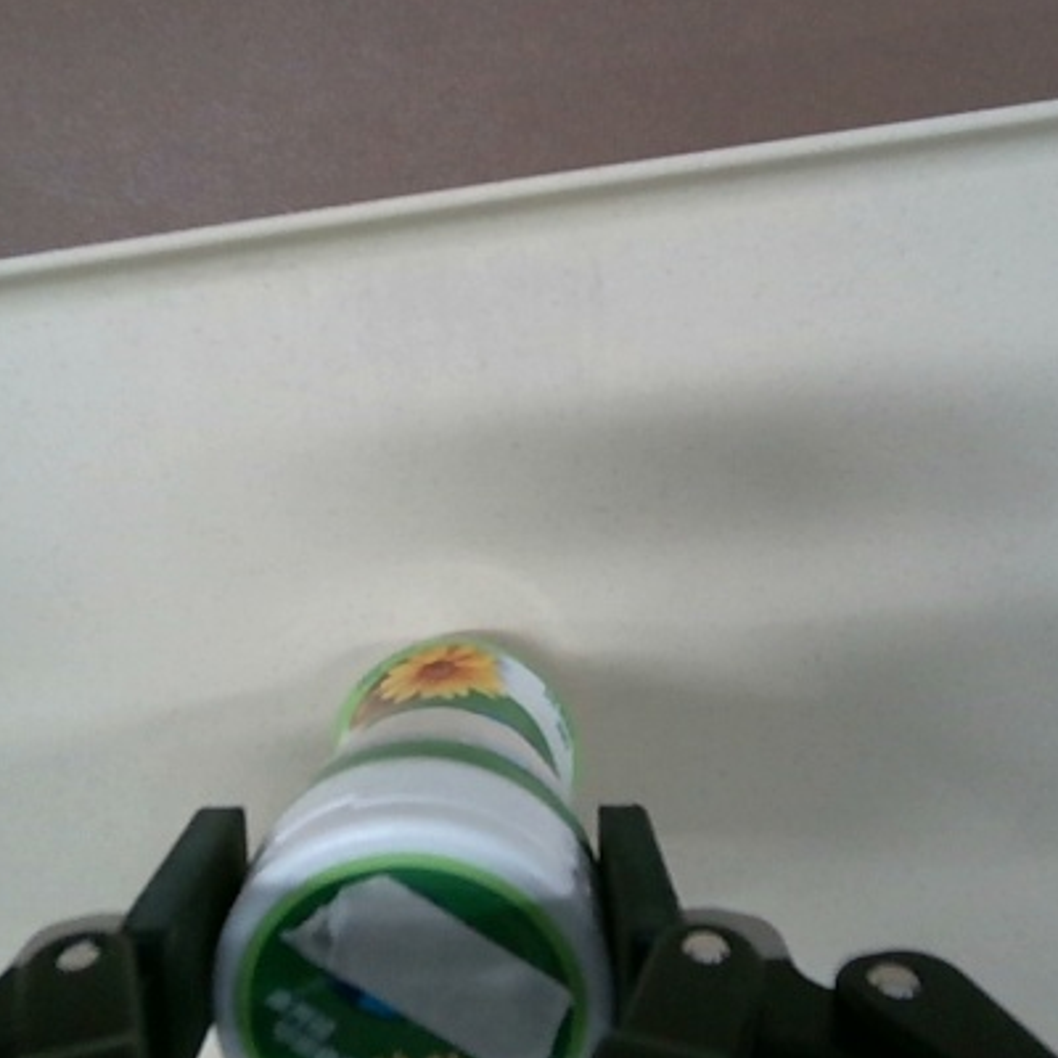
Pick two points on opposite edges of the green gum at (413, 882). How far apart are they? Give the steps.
Actual size ≈ 4.5 cm
Opposite edges: (247, 882), (593, 882)
Size in the image = 593 − 247 = 346 px
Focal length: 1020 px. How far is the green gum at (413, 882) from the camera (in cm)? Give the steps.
Depth = focal length × actual size ÷ size in the image = 1020 × 4.5 ÷ 346 = 13.3 cm
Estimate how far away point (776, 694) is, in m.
0.220
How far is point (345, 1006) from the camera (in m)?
0.129
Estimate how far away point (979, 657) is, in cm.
21.7
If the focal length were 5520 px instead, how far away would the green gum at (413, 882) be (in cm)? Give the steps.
Depth = focal length × actual size ÷ size in the image = 5520 × 4.5 ÷ 346 = 71.8 cm
